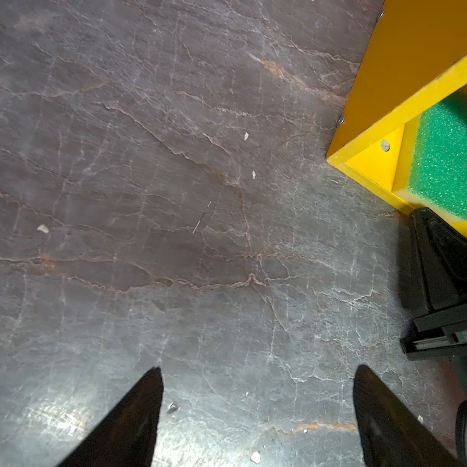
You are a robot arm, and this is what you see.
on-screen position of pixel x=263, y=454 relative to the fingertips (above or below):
below
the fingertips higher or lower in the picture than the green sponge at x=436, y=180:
lower
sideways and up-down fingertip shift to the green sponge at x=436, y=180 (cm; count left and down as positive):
(-14.7, -2.5)
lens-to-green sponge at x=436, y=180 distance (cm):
21.7
